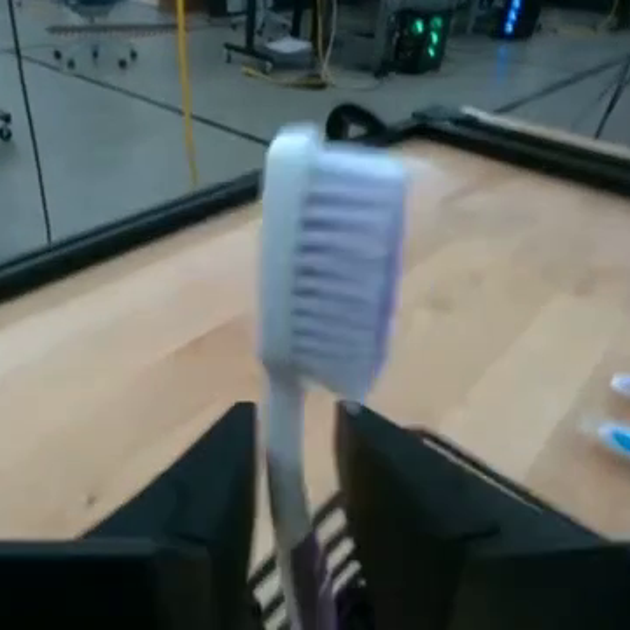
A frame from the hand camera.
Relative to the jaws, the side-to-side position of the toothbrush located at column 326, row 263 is 0.3 cm right.
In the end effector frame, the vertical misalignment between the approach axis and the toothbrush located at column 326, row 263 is 3.4 cm up.
